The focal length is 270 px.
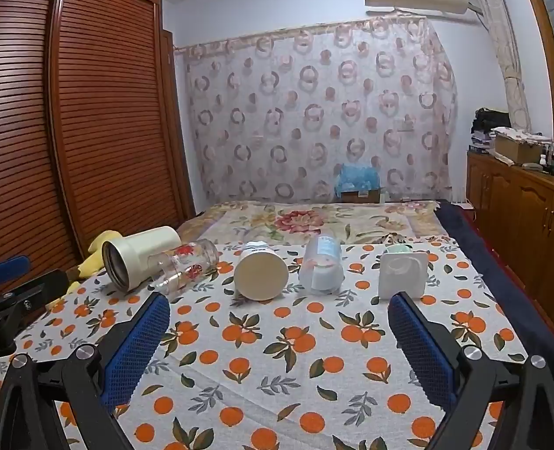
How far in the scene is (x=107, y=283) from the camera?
42.9 centimetres

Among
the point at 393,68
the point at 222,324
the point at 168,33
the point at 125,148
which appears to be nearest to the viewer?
the point at 222,324

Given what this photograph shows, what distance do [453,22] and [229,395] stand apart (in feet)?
8.874

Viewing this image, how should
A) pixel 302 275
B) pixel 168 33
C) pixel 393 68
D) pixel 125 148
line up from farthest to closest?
1. pixel 168 33
2. pixel 393 68
3. pixel 125 148
4. pixel 302 275

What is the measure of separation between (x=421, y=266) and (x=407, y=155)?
6.473ft

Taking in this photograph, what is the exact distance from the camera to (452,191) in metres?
1.958

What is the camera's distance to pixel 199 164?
244.3 cm

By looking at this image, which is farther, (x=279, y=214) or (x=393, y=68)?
(x=393, y=68)

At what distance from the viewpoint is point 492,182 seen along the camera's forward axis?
1.430m

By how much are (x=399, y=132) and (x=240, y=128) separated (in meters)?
1.346

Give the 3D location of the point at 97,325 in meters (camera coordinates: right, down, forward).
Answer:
(-0.263, 0.149, 0.310)

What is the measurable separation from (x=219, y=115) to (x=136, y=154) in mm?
1266

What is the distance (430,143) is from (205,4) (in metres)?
2.427

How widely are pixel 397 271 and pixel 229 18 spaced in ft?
8.443

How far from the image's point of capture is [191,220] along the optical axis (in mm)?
1387

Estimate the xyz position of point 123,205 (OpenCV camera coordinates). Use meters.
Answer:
(-0.691, -0.087, 1.074)

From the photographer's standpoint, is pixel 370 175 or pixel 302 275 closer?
pixel 302 275

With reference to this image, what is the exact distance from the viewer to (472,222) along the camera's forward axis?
110.3 centimetres

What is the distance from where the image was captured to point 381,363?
0.739 feet

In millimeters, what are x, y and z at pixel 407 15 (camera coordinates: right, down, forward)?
(1070, -1713, 1511)

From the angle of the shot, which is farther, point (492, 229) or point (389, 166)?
point (389, 166)

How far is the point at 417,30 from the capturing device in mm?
1540

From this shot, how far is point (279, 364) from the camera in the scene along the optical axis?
24.6cm
